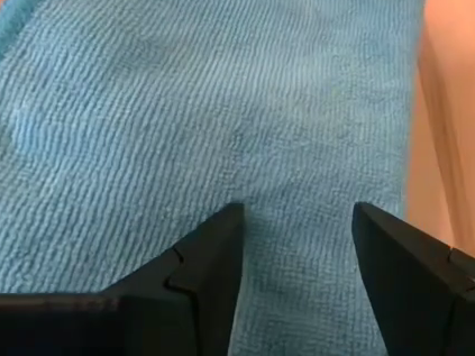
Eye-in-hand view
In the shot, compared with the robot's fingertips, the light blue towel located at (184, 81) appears higher.
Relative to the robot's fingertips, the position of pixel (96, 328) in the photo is lower.
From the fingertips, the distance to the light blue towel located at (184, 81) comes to 2.5 inches.
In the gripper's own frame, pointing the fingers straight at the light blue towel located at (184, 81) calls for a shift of 1.6 inches left and 1.4 inches up.
